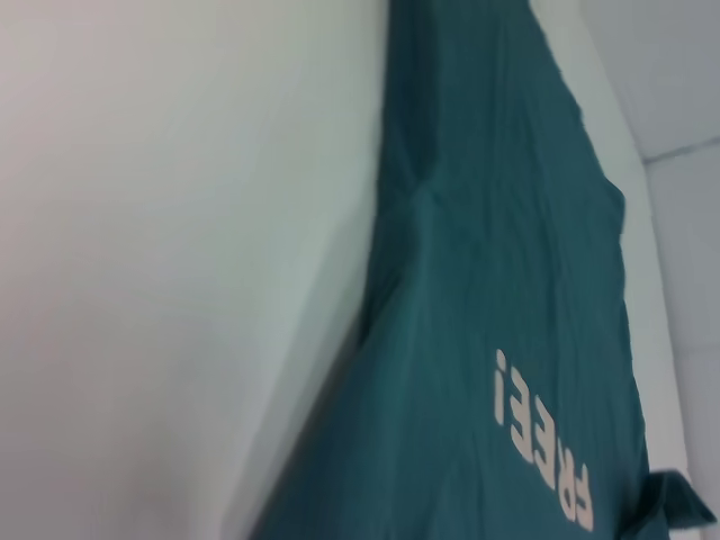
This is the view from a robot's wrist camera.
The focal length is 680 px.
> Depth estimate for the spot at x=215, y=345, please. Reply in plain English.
Looking through the camera, the spot at x=215, y=345 is about 20.6 cm away.
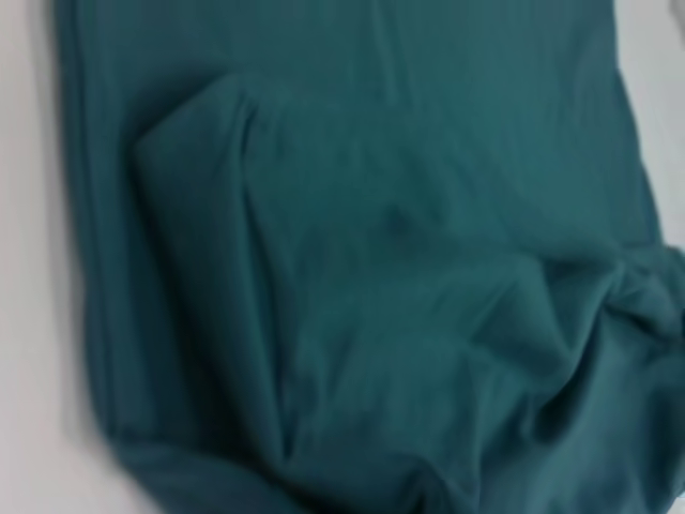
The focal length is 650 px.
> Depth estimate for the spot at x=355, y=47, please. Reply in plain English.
Looking through the camera, the spot at x=355, y=47 is about 30.7 cm away.
